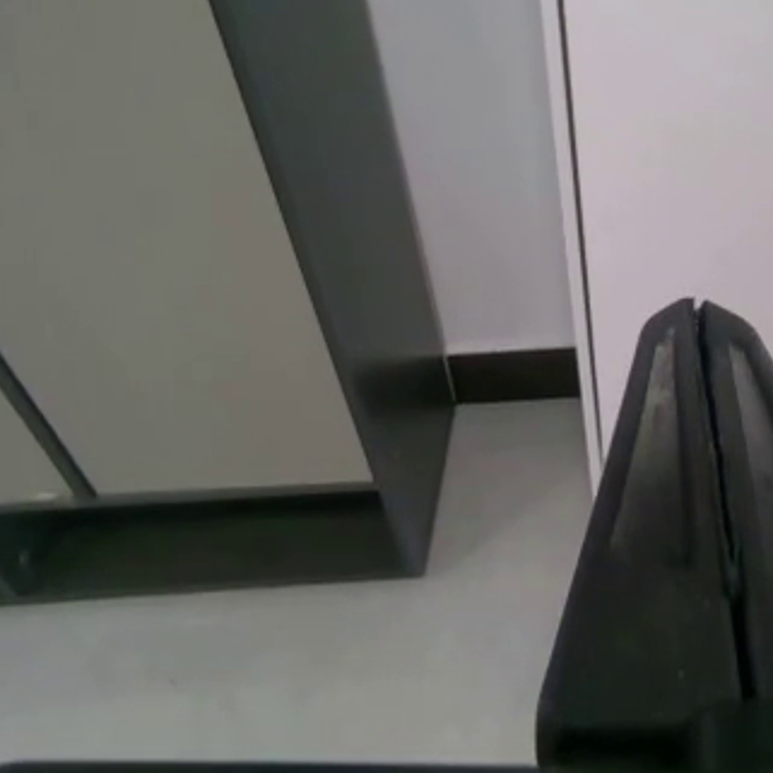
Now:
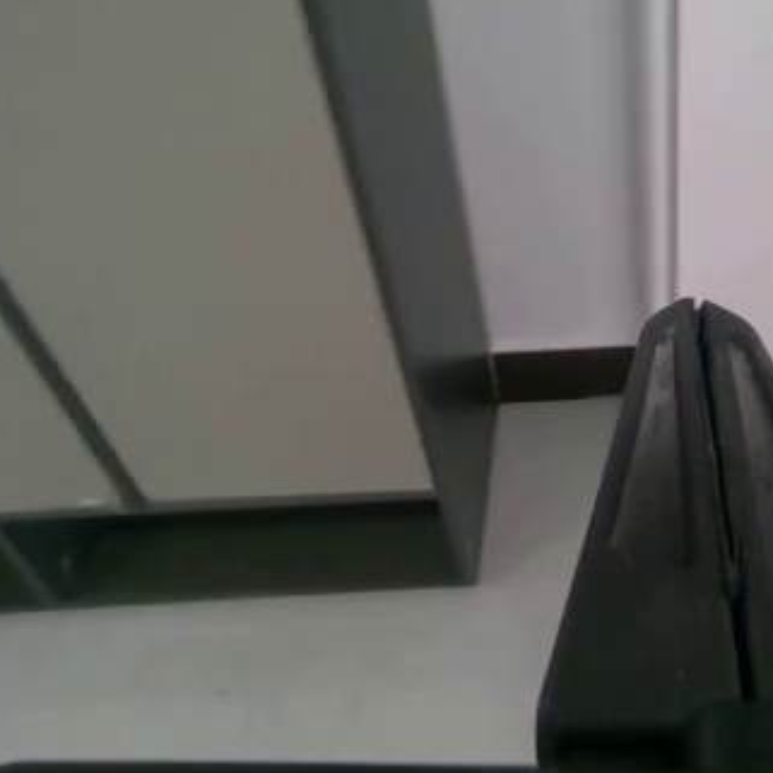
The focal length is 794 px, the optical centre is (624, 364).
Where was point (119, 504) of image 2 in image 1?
[71, 498]
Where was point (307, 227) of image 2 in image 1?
[236, 228]
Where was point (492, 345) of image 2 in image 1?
[446, 348]
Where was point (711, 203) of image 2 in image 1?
[618, 201]
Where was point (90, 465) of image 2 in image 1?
[44, 462]
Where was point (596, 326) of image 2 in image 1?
[539, 328]
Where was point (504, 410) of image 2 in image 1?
[460, 411]
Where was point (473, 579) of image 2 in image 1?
[419, 570]
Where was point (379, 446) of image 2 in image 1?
[318, 441]
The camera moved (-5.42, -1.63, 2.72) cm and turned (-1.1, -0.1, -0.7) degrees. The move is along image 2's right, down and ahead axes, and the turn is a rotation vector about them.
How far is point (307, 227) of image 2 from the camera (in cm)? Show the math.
Same point in image 1: (236, 228)
Lens distortion: small
With the camera's turn undone = (236, 228) rotated by (1.1, 0.1, 0.7) degrees = (238, 208)
Parallax in x = 238 − 307 = -69 px
Pixels from centre = 238 − 624 = -386 px
Depth = (focal length × move right − pixels from centre × move ahead) ÷ parallax = (794 × (-5.42) − (-386) × 2.72) ÷ (-69) = (-4303.48 − (-1049.92)) ÷ (-69) = -3253.56 ÷ (-69) = 47.2 cm
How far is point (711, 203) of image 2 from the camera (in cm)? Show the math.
Same point in image 1: (618, 201)
Lens distortion: small
With the camera's turn undone = (618, 201) rotated by (1.1, 0.1, 0.7) degrees = (621, 185)
Parallax in x = 621 − 711 = -90 px
Pixels from centre = 621 − 624 = -3 px
Depth = (focal length × move right − pixels from centre × move ahead) ÷ parallax = (794 × (-5.42) − (-3) × 2.72) ÷ (-90) = (-4303.48 − (-8.16)) ÷ (-90) = -4295.32 ÷ (-90) = 47.7 cm
